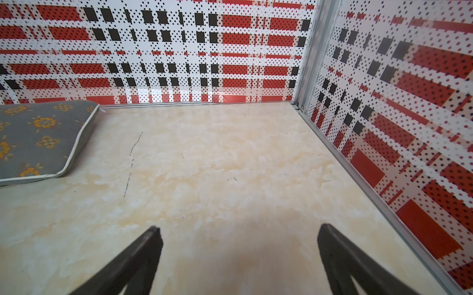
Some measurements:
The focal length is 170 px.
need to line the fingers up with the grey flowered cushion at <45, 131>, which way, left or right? Easy: left.
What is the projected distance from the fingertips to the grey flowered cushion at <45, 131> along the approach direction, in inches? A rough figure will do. Roughly 6 inches ahead of the tips.
